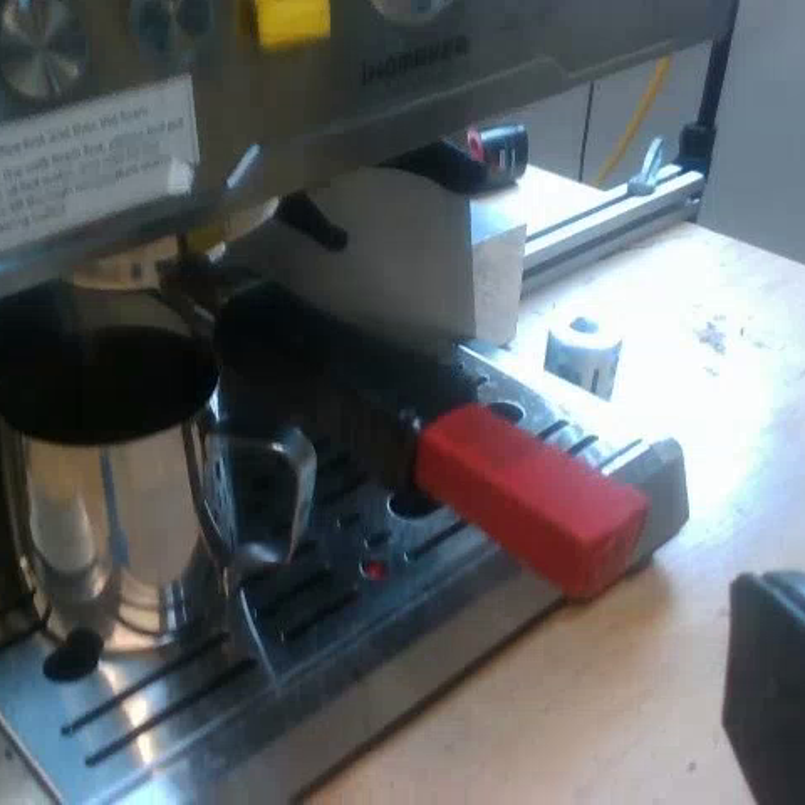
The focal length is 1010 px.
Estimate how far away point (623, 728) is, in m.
0.388
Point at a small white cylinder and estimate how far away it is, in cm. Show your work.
Location: (584, 351)
Edges: (548, 334), (617, 368)
Size in the image = sqrt((617 - 548)^2 + (368 - 334)^2) = 77 px
True size ≈ 4.1 cm
Distance = focal length * true size / size in the image = 1010 * 4.1 / 77 = 53.8 cm
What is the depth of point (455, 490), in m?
0.216
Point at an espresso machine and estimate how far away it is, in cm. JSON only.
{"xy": [17, 175], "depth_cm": 20.0}
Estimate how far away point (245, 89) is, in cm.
22.8
